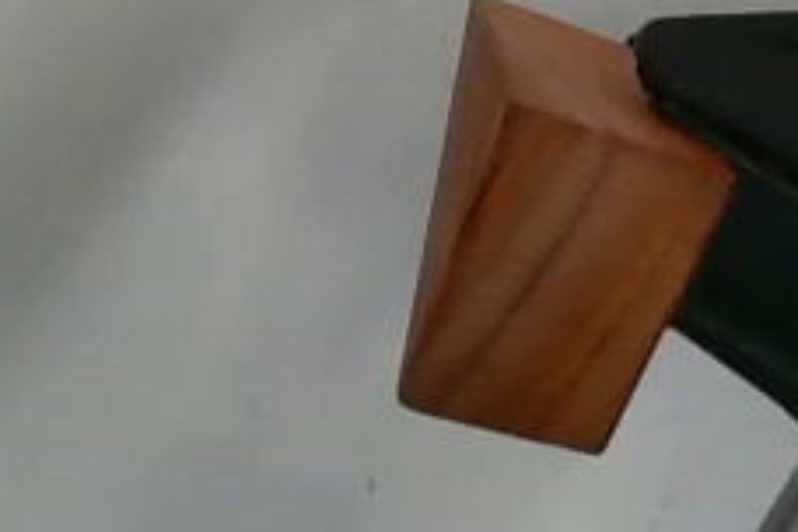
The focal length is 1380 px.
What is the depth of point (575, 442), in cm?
18.0
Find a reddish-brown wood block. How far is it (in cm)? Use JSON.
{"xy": [572, 218], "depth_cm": 16.2}
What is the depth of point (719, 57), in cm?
17.3
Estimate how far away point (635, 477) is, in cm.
37.7
